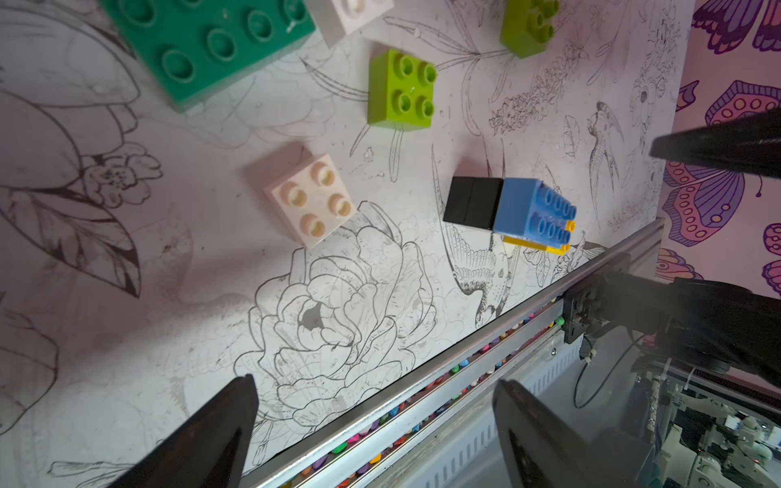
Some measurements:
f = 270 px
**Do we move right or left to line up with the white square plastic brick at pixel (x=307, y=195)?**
Left.

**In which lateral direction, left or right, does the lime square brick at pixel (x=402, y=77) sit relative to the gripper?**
Right.

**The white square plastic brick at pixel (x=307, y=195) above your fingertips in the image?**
Yes.

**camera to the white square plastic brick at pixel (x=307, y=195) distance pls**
About 0.124m.

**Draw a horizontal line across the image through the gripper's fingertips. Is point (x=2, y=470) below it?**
Yes.

